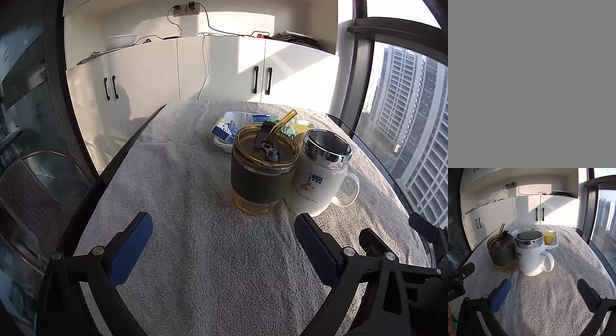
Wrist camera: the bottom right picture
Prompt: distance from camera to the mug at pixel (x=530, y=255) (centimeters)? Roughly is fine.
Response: approximately 20 centimeters

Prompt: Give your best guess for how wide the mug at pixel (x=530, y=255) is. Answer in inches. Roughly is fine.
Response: approximately 3 inches

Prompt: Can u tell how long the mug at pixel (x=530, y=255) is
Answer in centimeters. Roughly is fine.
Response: approximately 14 centimeters

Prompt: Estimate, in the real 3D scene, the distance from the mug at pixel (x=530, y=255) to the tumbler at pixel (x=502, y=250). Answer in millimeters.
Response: approximately 76 millimeters

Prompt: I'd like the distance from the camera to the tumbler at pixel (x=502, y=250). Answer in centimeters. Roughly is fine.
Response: approximately 19 centimeters

